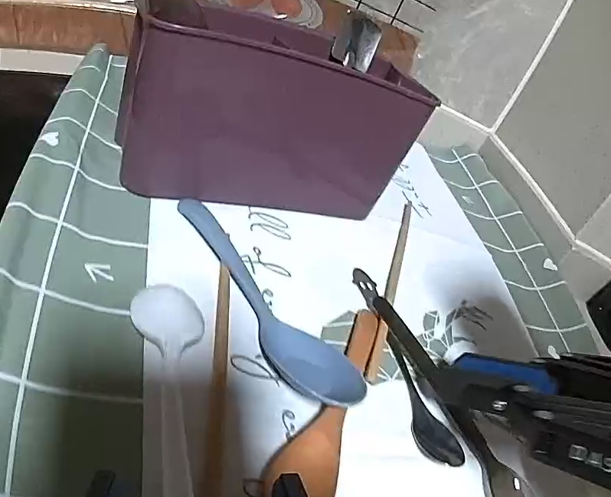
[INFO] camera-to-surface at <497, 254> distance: 426 millimeters.
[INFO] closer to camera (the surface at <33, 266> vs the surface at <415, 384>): The surface at <33, 266>.
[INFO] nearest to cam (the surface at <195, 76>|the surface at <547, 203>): The surface at <195, 76>.
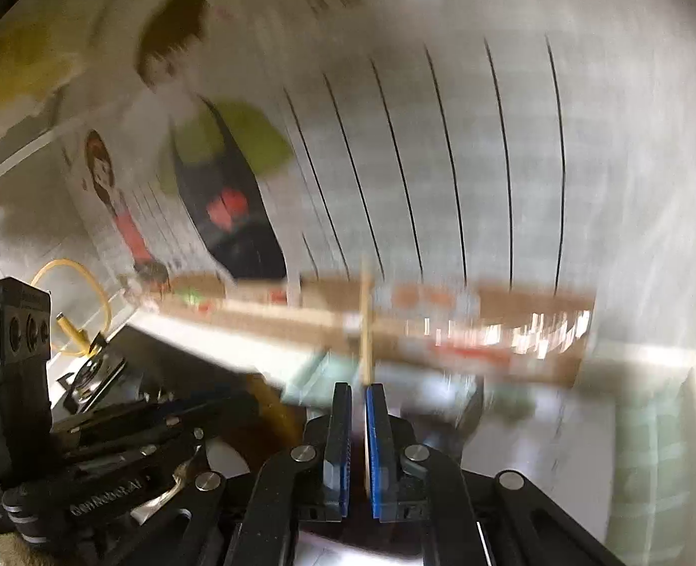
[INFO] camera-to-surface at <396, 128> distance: 208 millimeters.
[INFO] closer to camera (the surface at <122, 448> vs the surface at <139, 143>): The surface at <122, 448>.
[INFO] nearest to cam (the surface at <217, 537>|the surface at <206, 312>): The surface at <217, 537>.
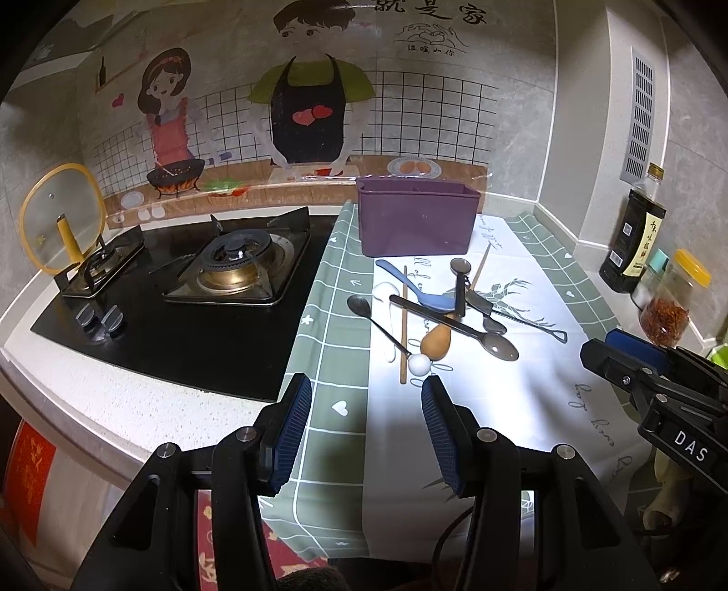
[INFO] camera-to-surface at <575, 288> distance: 375 millimeters.
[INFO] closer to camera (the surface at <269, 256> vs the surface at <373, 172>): The surface at <269, 256>.
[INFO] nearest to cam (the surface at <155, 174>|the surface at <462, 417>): The surface at <462, 417>.
